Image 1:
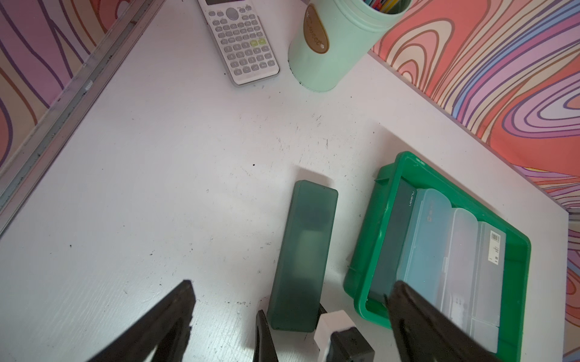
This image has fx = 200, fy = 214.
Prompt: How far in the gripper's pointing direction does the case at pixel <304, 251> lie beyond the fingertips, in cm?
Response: Estimated 15.8 centimetres.

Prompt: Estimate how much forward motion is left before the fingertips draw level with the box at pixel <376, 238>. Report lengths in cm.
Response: 16.6 centimetres in the pointing direction.

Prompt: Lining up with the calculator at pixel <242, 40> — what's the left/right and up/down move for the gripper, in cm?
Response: Shift it 7.5 centimetres left and 12.4 centimetres up.

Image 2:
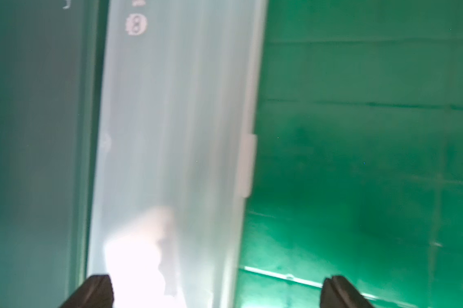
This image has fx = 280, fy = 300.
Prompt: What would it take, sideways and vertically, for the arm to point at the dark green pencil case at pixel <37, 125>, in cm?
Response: Needs 10.0 centimetres left and 2.8 centimetres up to point at the dark green pencil case at pixel <37, 125>.

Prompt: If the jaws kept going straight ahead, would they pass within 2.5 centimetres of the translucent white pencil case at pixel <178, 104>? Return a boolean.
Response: False

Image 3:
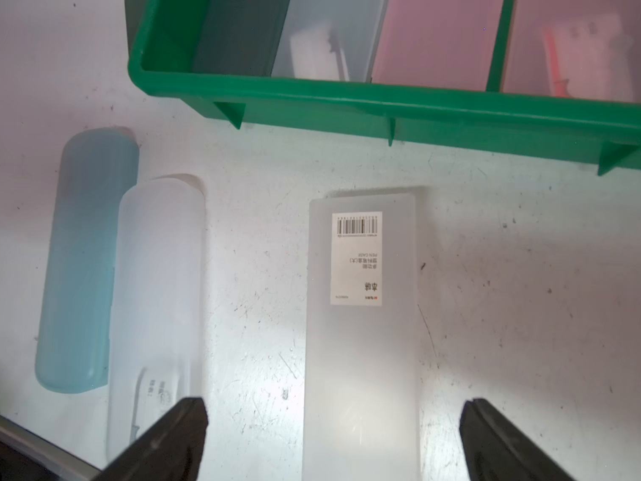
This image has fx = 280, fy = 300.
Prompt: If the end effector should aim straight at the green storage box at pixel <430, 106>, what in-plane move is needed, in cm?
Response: Correction is 4.4 centimetres right and 8.6 centimetres up.

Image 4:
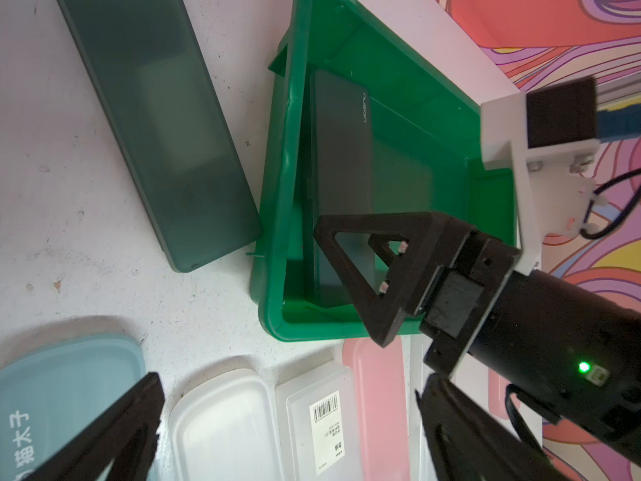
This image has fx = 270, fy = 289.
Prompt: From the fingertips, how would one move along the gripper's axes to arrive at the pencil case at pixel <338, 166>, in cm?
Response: That's 4.2 centimetres right, 3.1 centimetres up and 17.8 centimetres forward.

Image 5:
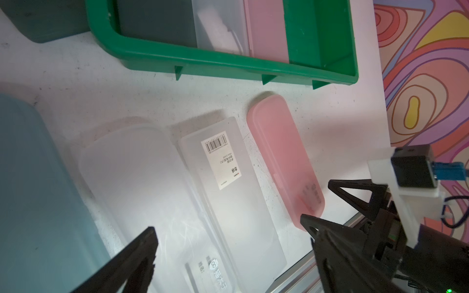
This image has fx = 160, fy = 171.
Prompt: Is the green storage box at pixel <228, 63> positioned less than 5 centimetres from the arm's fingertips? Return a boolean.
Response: False

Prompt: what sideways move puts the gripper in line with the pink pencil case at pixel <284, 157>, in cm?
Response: Close to 7.5 centimetres right.

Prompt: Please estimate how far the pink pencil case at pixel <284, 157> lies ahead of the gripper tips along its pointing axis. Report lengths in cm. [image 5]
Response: About 15.1 centimetres along the axis.

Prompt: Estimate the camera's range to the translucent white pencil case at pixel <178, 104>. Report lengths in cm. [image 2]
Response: Close to 12.7 centimetres.

